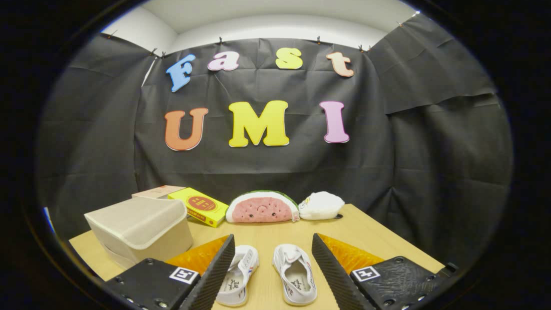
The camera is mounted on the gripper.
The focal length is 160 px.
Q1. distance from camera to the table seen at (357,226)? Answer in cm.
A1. The camera is separated from the table seen at (357,226) by 50.4 centimetres.

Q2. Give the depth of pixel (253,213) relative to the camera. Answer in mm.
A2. Pixel (253,213) appears at a camera distance of 580 millimetres.

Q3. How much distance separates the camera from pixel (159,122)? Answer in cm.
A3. Measured from the camera, pixel (159,122) is 93.8 centimetres away.

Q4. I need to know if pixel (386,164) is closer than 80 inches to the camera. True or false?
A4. True.

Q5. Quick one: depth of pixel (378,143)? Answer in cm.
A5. Pixel (378,143) has a depth from the camera of 88.8 centimetres.

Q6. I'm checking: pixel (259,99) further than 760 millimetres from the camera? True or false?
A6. True.

